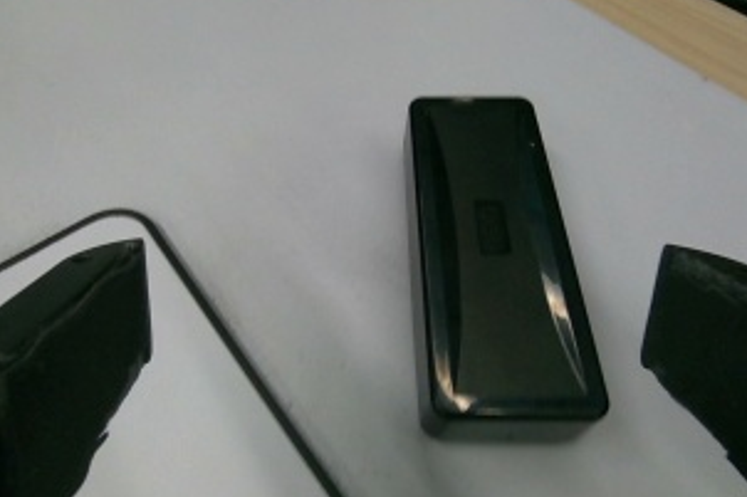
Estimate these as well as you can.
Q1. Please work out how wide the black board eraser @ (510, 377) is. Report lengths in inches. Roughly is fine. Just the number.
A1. 2

